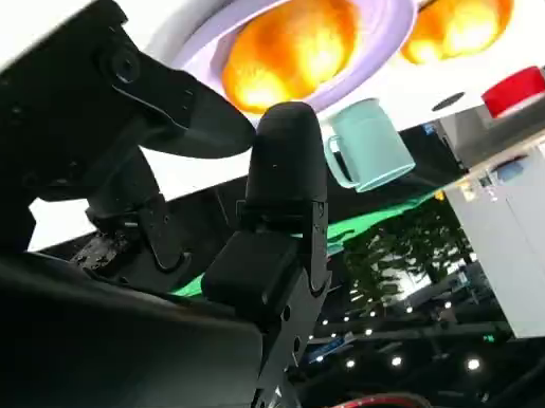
Of the two, the surface at (x=537, y=331) and the surface at (x=420, y=1), the one nearest the camera is the surface at (x=420, y=1).
Between the surface at (x=345, y=59) and the surface at (x=457, y=331), the one closer to the camera is the surface at (x=345, y=59).
Of the two, the surface at (x=542, y=243) and the surface at (x=544, y=87), the one nearest the camera is the surface at (x=544, y=87).
The surface at (x=411, y=371) sits 12.5 feet from the camera.
A straight line from the surface at (x=345, y=59) to the surface at (x=542, y=243) would be 8.4 feet long.
